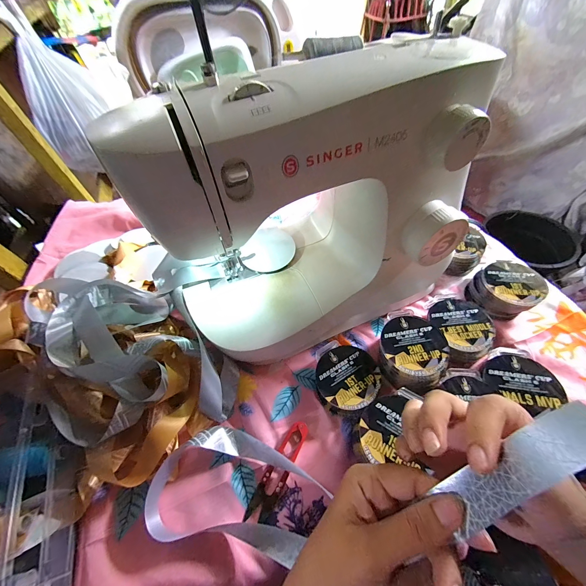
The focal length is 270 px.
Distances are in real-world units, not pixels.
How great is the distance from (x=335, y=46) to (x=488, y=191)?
145.1 centimetres

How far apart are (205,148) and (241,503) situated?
0.320 metres

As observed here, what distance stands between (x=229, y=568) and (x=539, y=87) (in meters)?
1.654

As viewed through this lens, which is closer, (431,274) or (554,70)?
(431,274)

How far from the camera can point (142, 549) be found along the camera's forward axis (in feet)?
0.822

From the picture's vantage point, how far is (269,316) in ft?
1.028

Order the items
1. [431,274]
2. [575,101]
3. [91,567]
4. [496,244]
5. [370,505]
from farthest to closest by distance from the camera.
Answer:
1. [575,101]
2. [496,244]
3. [431,274]
4. [91,567]
5. [370,505]

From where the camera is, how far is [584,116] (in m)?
0.981

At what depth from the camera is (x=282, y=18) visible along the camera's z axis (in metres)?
1.265

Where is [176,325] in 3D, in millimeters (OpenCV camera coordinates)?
(-153, 43, 356)

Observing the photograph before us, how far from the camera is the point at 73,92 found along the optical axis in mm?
857

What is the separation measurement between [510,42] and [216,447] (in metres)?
1.584

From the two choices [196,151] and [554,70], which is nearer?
[196,151]

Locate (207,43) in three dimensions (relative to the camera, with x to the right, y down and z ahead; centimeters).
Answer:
(-35.2, -102.5, 110.7)

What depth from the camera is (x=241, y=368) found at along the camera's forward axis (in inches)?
13.29

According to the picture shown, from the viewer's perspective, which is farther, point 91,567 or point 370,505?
point 91,567

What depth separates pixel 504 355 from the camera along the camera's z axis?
0.311 meters

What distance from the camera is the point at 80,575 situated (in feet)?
0.793

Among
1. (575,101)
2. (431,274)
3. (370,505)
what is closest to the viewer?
(370,505)

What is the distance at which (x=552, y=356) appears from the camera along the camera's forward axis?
0.331m

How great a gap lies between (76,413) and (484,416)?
35.5 centimetres

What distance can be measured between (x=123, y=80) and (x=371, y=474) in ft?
4.284

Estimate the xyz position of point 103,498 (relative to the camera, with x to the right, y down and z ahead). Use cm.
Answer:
(-19.2, 20.8, 27.3)
